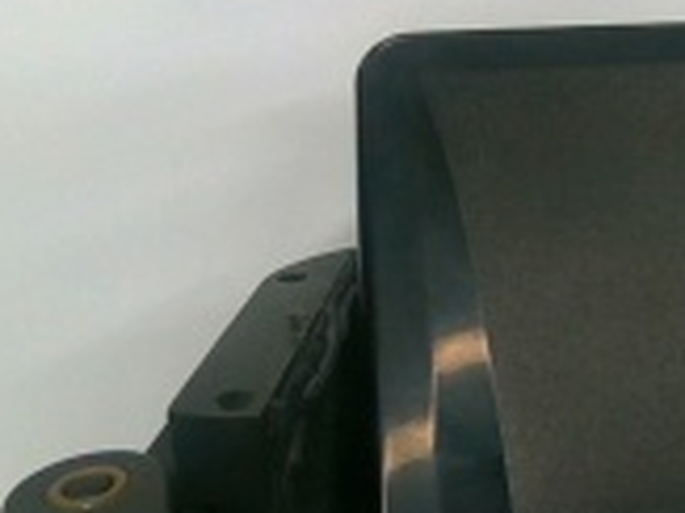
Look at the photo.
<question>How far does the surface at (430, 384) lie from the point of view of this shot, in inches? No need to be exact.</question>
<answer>Roughly 3 in.</answer>
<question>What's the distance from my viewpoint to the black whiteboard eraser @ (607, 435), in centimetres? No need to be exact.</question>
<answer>That's 7 cm.</answer>
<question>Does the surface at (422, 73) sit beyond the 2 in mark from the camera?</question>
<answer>yes</answer>
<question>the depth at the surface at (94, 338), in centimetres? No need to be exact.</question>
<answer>Looks like 12 cm.</answer>
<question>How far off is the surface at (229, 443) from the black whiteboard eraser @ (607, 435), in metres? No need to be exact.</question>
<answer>Estimated: 0.03 m.</answer>
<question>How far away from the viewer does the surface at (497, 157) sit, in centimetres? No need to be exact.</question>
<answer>Looks like 9 cm.</answer>
